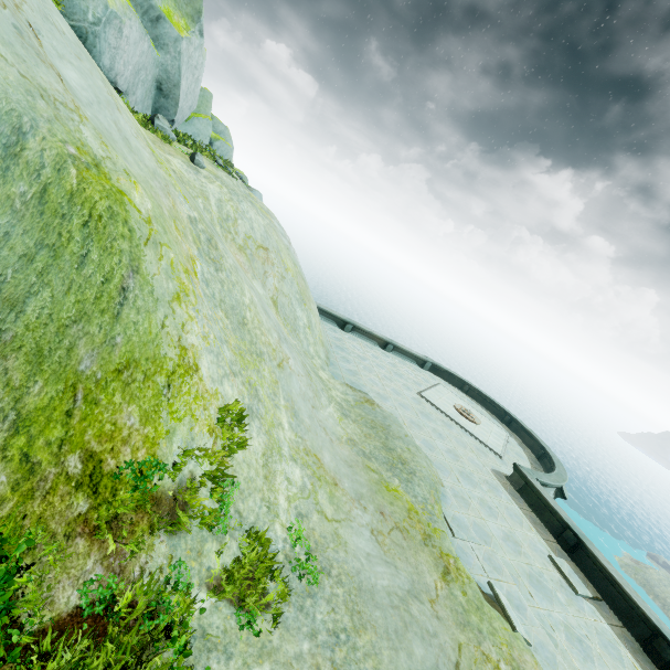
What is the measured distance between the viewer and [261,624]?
5213mm

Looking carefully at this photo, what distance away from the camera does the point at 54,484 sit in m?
4.13

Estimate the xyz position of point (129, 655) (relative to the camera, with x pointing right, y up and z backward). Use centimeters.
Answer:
(-231, -359, -384)

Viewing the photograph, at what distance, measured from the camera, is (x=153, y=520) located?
487 centimetres

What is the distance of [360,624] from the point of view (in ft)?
20.2

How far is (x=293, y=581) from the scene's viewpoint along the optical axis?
6093 mm

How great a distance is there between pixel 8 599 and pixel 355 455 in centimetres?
849

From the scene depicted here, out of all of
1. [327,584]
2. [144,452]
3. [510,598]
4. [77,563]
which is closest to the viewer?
[77,563]

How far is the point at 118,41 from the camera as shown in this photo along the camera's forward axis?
12.3 m

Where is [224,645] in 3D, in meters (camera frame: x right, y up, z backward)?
(-1.50, -4.22, -4.68)

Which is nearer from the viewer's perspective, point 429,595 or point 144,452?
point 144,452

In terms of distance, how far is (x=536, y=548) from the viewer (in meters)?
13.0

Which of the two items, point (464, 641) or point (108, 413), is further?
point (464, 641)

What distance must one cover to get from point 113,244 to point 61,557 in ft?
12.7

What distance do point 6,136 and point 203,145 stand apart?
16.6 meters

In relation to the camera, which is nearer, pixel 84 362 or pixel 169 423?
pixel 84 362

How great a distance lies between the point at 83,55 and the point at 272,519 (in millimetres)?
9086

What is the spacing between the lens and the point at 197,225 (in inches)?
313

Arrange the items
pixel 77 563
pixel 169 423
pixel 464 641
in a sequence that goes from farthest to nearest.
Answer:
pixel 464 641 → pixel 169 423 → pixel 77 563

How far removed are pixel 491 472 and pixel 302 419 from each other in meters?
11.8

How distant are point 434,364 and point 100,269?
26258 millimetres

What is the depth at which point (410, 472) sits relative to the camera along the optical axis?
11.8 metres

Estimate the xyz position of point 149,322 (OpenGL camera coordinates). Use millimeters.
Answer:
(-2694, 171, -5074)
